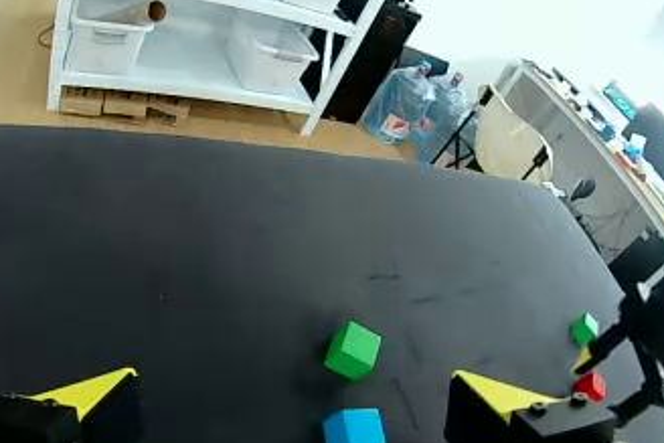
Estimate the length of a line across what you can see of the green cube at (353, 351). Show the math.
Real span ≈ 4.1 cm
Edges: (342, 375), (365, 328)
Span in pixels = √((365 − 342)² + (375 − 328)²) = 52 px
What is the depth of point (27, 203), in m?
0.296
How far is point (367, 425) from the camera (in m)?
0.265
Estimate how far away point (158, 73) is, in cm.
151.0
